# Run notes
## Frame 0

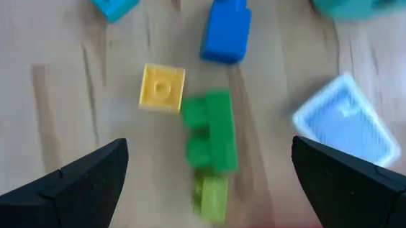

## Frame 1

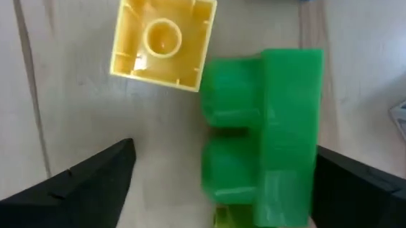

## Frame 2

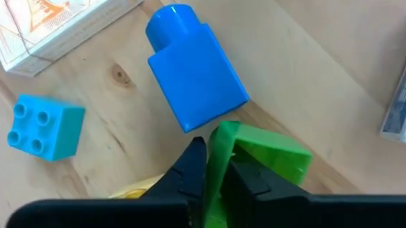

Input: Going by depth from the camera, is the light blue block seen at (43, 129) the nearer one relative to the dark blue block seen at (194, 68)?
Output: no
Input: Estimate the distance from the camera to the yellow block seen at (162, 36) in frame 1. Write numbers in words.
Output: eight centimetres
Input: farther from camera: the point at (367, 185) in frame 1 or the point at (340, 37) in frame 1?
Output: the point at (340, 37) in frame 1
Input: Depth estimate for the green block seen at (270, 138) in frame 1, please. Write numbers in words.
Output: eight centimetres
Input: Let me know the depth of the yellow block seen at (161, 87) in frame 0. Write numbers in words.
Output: eighteen centimetres
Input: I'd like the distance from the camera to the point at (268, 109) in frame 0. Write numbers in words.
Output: twenty-two centimetres
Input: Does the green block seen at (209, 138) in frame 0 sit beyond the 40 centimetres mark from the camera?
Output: no
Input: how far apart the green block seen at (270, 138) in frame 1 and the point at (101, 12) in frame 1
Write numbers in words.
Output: eight centimetres
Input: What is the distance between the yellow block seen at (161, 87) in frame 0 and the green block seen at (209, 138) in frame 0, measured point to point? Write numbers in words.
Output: five centimetres
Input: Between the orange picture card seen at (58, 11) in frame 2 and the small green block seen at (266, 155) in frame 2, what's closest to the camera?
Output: the small green block
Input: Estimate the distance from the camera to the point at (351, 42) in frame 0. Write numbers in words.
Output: twenty-three centimetres
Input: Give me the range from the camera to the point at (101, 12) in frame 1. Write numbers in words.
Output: nine centimetres
